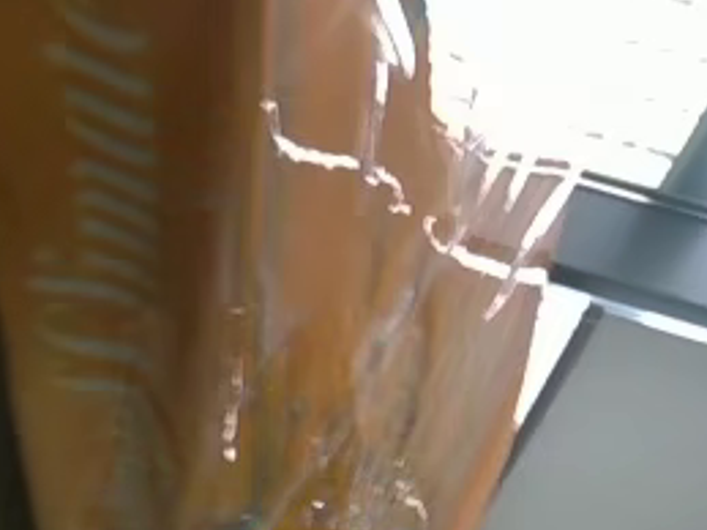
Q1. Please tell me the depth of the point at (47, 146) as seen from the camera. Answer in centimeters. Round it. Format: JSON
A1. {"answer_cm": 7}

Q2. What's the z-distance of the point at (178, 397) from the camera, in centimeters? Round it. Format: JSON
A2. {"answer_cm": 8}

Q3. Estimate how far from the lens the point at (118, 288) is. Answer in centimeters. Round it. Format: JSON
A3. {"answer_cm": 7}

Q4. How far is the point at (206, 225) from me, looking through this camera, in centimeters? Round it. Format: JSON
A4. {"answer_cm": 7}

Q5. Please estimate how far the point at (178, 397) lies from the point at (47, 146). Answer in centimeters. Round it. Format: JSON
A5. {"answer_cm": 2}

Q6. what's the real distance the point at (118, 288) to the point at (184, 394)
Answer in centimeters. Round it. Format: JSON
A6. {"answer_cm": 1}

Q7. If I'm looking through this camera, how far away is the point at (184, 394), in centimeters? Round it. Format: JSON
A7. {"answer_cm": 8}

